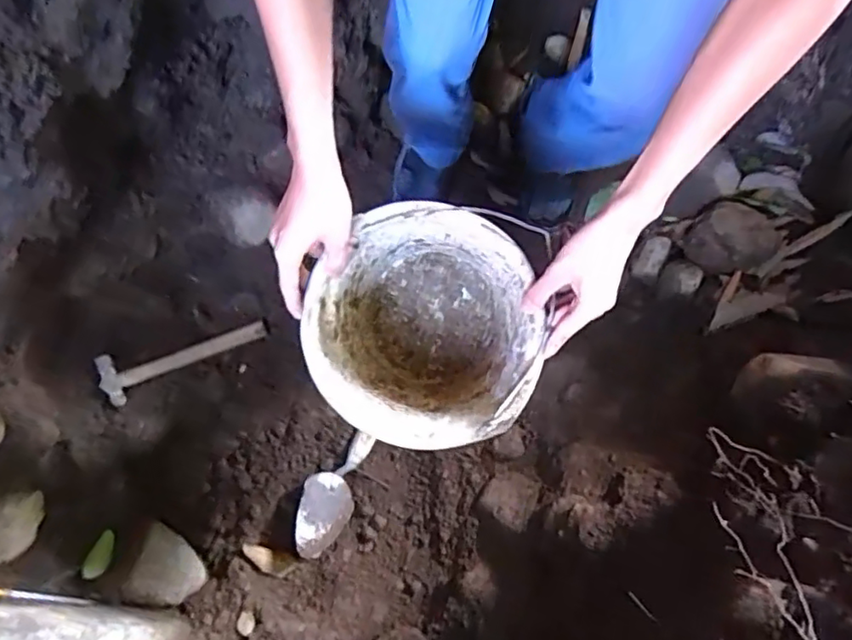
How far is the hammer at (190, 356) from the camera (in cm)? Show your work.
Edge pixels: (96, 370), (268, 332)
Actual span parallel to the image plane ≈ 28.8 cm
Span in pixels = √((268 - 96)² + (370 - 332)²) = 176 px
Focal length ≈ 600 px
Distance from the camera = focal length × actual span / span in pixels = 600 × 28.8 / 176 = 98.2 cm
